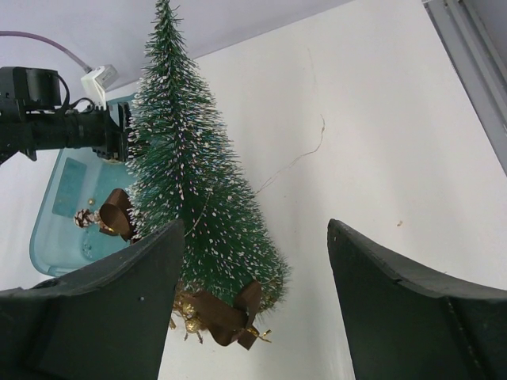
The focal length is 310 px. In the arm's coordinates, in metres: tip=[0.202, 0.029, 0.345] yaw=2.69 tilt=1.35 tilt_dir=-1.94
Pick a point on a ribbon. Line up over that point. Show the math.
Ribbon: pixel (230, 324)
Where the gripper would land: (340, 301)
Offset right in the image ≈ -0.065 m
Offset up in the image ≈ -0.038 m
Image right, in the arm's axes = (cos(yaw), sin(yaw)) = (cos(2.69), sin(2.69)) = (-0.900, 0.436)
Image up, in the arm's axes = (-sin(yaw), cos(yaw)) = (-0.436, -0.900)
Move = offset right · image right + offset up · image up = -0.065 · (-0.900, 0.436) + (-0.038) · (-0.436, -0.900) = (0.075, 0.006) m
Goal = tip + move = (0.202, 0.029) + (0.075, 0.006) = (0.277, 0.035) m
Distance to move = √(0.075² + 0.006²) = 0.075 m
Lined up before the move (within 0.02 m)? 0.075 ≥ 0.02, so no
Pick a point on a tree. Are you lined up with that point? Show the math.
Tree: pixel (184, 164)
Where the gripper would land: (340, 301)
Offset right in the image ≈ -0.047 m
Offset up in the image ≈ 0.046 m
Image right, in the arm's axes = (cos(yaw), sin(yaw)) = (cos(2.69), sin(2.69)) = (-0.900, 0.436)
Image up, in the arm's axes = (-sin(yaw), cos(yaw)) = (-0.436, -0.900)
Move = offset right · image right + offset up · image up = -0.047 · (-0.900, 0.436) + 0.046 · (-0.436, -0.900) = (0.022, -0.062) m
Goal = tip + move = (0.202, 0.029) + (0.022, -0.062) = (0.224, -0.033) m
Distance to move = √(0.022² + (-0.062)²) = 0.066 m
Lined up (within 0.02 m)? 0.066 ≥ 0.02, so no
